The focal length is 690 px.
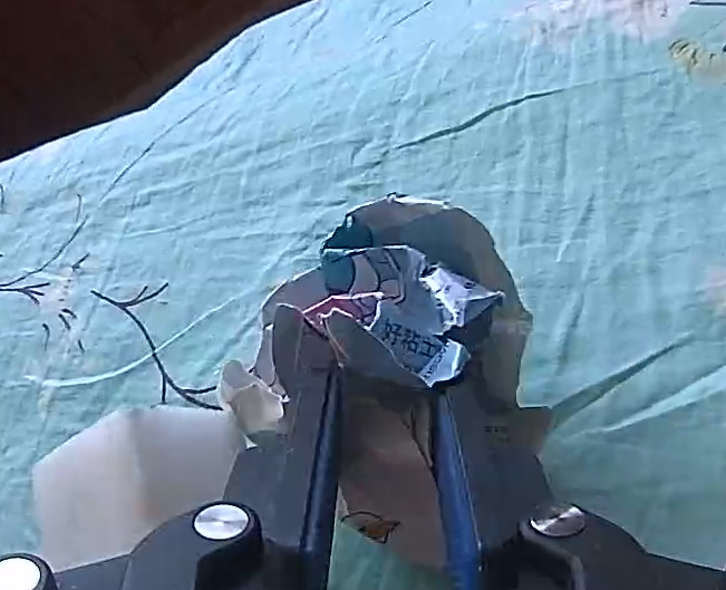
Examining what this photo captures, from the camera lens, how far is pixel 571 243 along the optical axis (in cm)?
16.1

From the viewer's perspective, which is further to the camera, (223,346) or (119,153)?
(119,153)

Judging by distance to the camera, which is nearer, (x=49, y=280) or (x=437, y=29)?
(x=437, y=29)

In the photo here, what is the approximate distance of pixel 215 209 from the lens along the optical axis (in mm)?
241

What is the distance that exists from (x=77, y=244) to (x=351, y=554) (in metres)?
0.194

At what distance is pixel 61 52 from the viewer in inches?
49.51

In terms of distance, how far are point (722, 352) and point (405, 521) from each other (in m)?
0.072

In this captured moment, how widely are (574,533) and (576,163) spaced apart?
0.117 metres

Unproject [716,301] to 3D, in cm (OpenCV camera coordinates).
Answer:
(7.6, 0.3, 13.4)

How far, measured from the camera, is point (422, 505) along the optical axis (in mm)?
127

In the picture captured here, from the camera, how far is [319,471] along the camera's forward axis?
97mm

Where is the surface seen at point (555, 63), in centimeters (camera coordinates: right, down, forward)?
(5.9, -7.0, 19.5)

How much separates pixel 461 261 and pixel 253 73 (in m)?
0.178

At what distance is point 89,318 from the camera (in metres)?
0.246

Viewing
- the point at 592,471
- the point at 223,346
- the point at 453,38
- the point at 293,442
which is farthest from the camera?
the point at 453,38

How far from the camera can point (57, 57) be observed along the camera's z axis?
1.263 m

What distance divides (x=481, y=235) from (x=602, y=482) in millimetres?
57

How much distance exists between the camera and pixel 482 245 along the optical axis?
0.465 ft

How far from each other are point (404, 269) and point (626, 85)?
93 mm

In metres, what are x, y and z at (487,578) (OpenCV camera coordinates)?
(0.015, 0.034, 0.077)

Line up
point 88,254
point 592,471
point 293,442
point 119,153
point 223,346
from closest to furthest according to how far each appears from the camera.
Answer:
point 293,442 → point 592,471 → point 223,346 → point 88,254 → point 119,153

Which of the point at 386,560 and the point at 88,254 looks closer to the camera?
the point at 386,560

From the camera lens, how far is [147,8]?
1.233 meters
